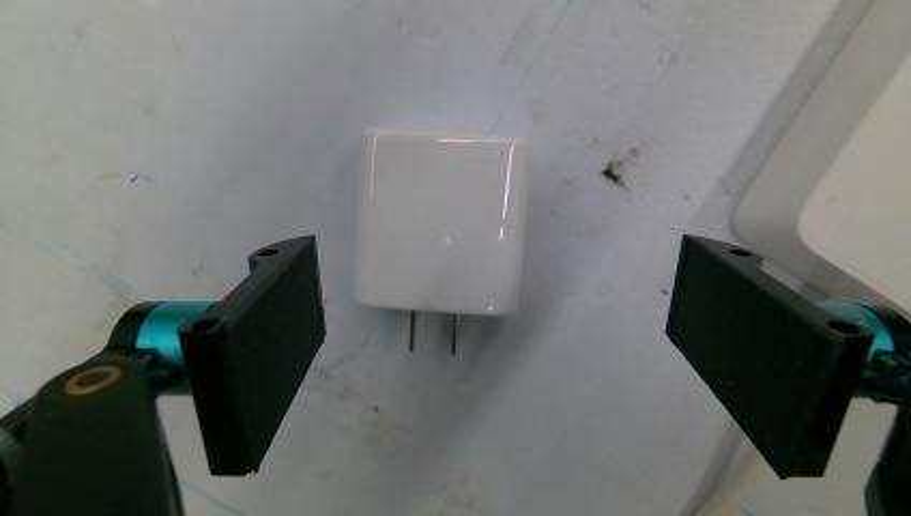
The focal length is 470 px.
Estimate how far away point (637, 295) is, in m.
0.151
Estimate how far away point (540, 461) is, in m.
0.157
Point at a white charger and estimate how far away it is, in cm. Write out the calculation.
Location: (443, 181)
Opposite edges: (435, 309), (446, 134)
Size in the image = √((446 - 435)² + (309 - 134)²) = 175 px
Physical size ≈ 4.8 cm
Depth = focal length × physical size / size in the image = 470 × 4.8 / 175 = 12.9 cm
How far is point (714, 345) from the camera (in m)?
0.093
